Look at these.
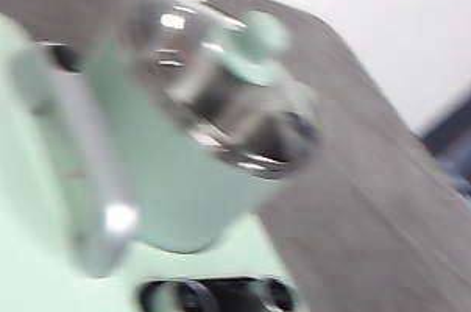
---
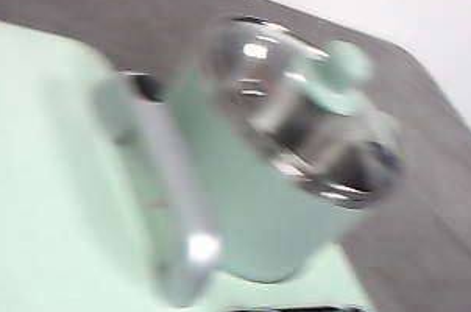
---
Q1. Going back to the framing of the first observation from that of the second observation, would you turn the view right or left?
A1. Right

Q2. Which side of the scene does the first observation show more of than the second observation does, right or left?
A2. Right

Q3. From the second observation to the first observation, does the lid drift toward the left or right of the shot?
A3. Left

